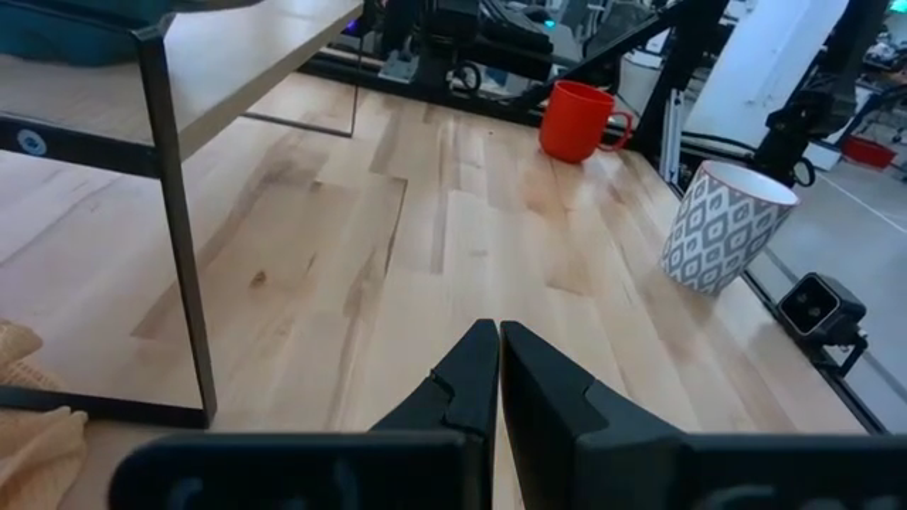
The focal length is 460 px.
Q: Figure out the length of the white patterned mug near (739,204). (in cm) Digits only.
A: 13.1
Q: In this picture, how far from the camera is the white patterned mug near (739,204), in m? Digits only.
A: 0.414
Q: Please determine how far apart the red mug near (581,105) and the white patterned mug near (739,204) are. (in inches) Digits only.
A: 12.3
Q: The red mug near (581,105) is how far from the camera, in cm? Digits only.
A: 66.3
